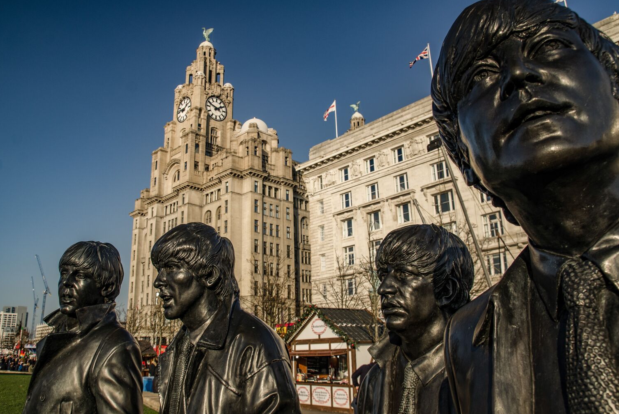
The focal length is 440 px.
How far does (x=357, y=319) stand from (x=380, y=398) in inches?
673

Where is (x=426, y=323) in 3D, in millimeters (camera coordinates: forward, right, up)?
(2369, 625, -623)

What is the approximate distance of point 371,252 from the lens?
31.5 meters

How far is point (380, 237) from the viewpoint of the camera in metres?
34.6

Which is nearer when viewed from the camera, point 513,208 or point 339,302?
point 513,208

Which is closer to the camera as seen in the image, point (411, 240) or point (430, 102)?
point (411, 240)

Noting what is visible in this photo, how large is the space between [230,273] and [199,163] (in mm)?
70103

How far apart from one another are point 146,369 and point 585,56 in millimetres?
40607

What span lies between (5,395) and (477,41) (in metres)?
22.6

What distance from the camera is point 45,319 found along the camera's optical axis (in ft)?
14.9

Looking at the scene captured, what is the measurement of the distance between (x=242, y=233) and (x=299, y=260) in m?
12.0

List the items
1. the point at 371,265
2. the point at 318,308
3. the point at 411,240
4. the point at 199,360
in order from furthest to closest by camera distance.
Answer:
the point at 371,265
the point at 318,308
the point at 199,360
the point at 411,240

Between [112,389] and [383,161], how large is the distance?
114ft

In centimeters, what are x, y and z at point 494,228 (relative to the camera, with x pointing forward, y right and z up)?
(2903, 1213, -141)

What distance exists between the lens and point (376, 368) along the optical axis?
279 cm

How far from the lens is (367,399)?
2743 millimetres

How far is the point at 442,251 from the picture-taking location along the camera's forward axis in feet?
8.16

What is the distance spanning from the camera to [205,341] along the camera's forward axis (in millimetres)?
3116

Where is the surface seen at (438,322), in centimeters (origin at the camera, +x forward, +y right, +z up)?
(239, 69, -62)

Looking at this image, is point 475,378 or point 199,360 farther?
point 199,360

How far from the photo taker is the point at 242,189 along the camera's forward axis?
216 ft

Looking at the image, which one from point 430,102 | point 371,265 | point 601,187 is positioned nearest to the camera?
point 601,187

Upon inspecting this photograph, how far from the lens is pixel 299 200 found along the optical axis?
7405 cm
